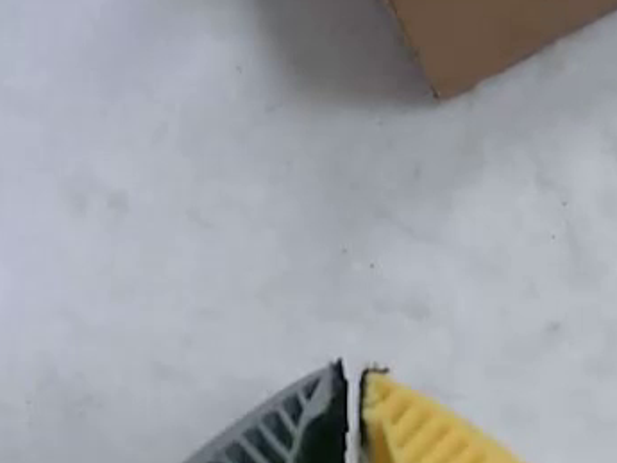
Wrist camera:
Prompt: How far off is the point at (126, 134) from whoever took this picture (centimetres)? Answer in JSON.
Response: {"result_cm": 22.8}

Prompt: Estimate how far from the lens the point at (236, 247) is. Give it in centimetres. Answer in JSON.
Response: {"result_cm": 19.8}

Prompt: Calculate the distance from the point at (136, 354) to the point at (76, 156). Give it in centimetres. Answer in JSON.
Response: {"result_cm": 6.4}

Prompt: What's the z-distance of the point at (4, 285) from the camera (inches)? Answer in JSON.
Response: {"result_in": 8.8}

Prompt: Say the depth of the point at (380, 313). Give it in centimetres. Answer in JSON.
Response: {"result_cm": 17.6}

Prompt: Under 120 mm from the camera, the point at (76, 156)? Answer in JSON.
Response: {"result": false}

